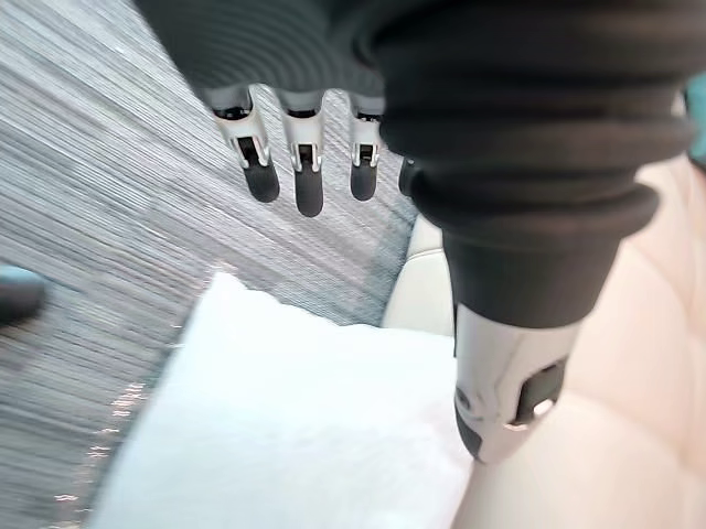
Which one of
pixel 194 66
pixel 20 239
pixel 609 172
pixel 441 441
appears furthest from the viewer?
pixel 20 239

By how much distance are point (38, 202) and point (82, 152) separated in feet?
0.263

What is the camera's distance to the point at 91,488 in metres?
0.375

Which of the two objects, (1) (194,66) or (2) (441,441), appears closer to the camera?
(1) (194,66)

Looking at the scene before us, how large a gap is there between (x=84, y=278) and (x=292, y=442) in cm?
33.1

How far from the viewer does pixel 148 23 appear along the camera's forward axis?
67 mm

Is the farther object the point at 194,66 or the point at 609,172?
the point at 194,66

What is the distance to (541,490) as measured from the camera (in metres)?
0.275

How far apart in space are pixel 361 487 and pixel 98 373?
0.345 meters

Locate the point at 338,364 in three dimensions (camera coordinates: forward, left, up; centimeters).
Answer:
(33.3, 2.4, -9.2)

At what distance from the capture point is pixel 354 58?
61mm

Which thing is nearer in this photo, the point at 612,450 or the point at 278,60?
the point at 278,60

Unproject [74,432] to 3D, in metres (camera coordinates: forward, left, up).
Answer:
(0.377, 0.324, -0.182)

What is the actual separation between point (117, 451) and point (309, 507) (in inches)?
11.16

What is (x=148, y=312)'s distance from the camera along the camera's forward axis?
0.434 meters

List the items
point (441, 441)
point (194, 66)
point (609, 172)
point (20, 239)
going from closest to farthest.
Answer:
point (609, 172) < point (194, 66) < point (441, 441) < point (20, 239)

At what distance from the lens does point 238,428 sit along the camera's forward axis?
31.6 centimetres

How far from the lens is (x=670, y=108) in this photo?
4.9cm

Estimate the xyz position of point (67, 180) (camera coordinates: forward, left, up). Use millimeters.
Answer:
(414, 361, 112)

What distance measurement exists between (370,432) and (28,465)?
377 mm

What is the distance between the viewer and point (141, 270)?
439mm

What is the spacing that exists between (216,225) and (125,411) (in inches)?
10.44

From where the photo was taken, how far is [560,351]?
2.82 inches
